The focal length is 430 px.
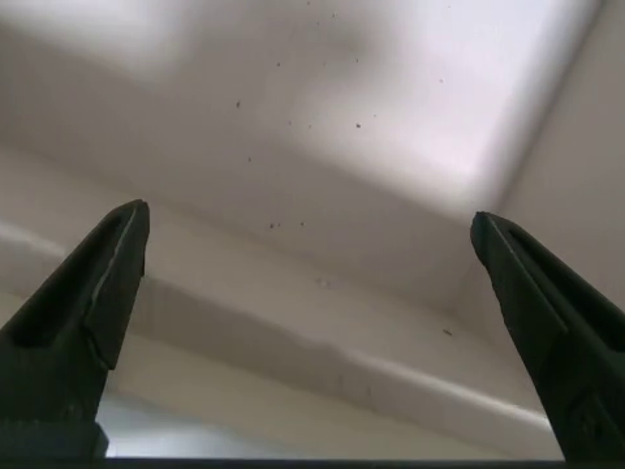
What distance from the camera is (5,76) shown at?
22.9cm

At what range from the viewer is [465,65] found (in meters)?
0.270

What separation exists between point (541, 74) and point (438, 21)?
0.241 ft

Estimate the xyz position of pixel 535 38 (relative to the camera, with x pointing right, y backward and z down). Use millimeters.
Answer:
(137, -270, -121)

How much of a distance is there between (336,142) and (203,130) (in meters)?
0.082

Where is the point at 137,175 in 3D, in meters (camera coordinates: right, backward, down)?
(-0.105, -0.249, -0.036)

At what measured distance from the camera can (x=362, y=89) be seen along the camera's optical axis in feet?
0.868

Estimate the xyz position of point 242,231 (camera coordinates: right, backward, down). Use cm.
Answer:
(-4.4, -26.6, -0.2)

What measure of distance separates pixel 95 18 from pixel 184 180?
10.3 cm

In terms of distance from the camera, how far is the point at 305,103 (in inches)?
10.28

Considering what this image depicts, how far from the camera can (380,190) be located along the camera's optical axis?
27.8 centimetres

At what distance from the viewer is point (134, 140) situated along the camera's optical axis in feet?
0.808

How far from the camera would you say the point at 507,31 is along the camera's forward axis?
26.8 cm

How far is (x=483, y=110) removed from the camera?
10.91 inches

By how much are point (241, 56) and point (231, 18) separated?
2.2cm

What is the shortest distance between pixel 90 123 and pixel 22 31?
0.061m

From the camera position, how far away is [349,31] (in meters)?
0.256

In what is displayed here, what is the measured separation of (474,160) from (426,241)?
0.060 meters
